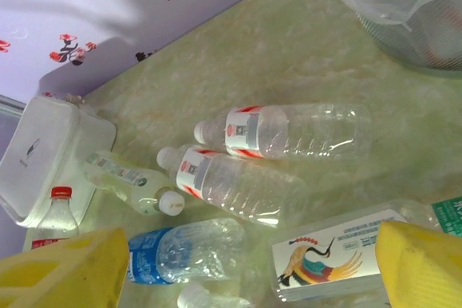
> Which way does the pale green bottle at (132, 181) travel if it's shoved inward, toward the photo's middle, right or left?
right
> Which way should the pale green bottle at (132, 181) be pushed to move it toward the middle of the photo, left or right?
right
> Scanning upward from the bottom edge of the image, which of the pale green bottle at (132, 181) or the blue-labelled bottle at (183, 249) do you hit first?
the blue-labelled bottle
